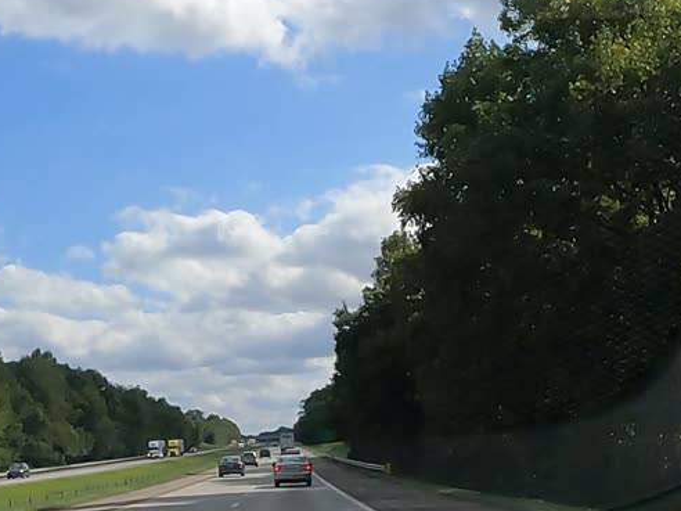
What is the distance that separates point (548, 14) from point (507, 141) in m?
4.82

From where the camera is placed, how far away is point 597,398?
37509 millimetres

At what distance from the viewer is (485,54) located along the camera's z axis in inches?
1817

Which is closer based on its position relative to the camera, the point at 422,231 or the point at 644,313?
the point at 644,313

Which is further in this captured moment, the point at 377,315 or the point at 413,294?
the point at 377,315

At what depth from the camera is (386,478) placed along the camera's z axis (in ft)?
245

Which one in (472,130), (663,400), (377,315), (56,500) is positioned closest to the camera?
(663,400)

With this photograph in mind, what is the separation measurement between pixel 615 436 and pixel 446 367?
10650 mm

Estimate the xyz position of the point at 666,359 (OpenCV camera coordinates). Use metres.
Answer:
(8.28, 2.65, 34.05)

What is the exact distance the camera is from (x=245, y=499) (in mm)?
46768

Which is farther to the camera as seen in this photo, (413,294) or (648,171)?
(413,294)

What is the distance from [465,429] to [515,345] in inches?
405

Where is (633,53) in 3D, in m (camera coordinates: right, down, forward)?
(7.73, -5.36, 35.34)

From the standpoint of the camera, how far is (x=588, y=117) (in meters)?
35.2

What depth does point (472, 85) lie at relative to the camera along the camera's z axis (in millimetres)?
45004

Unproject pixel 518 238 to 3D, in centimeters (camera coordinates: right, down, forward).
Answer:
(526, -49, 3941)

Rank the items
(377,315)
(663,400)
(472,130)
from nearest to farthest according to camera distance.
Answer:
1. (663,400)
2. (472,130)
3. (377,315)

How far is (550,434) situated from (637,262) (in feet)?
25.9

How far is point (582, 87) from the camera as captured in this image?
36095mm

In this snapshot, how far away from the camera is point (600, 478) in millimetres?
36939

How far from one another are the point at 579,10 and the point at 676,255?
893 cm

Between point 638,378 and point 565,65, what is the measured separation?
29.7 ft

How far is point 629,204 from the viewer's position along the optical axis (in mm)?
37072
